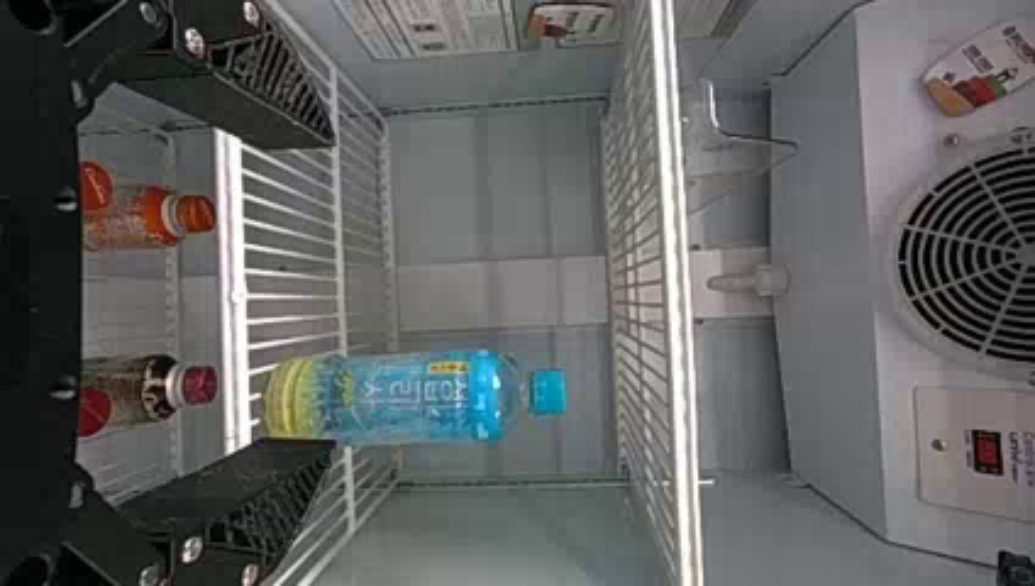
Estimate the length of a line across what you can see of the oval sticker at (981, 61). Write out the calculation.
Real size: about 4.9 cm
Opposite edges: (970, 39), (998, 96)
Apparent size = sqrt((998 - 970)^2 + (96 - 39)^2) = 64 px
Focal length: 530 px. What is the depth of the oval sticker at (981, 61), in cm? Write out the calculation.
Distance = focal length * real size / apparent size = 530 * 4.9 / 64 = 40.6 cm
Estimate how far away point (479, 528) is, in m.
0.53
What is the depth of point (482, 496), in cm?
61.9
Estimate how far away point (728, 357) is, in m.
0.66
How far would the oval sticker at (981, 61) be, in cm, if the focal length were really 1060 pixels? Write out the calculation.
Distance = focal length * real size / apparent size = 1060 * 4.9 / 64 = 81.2 cm
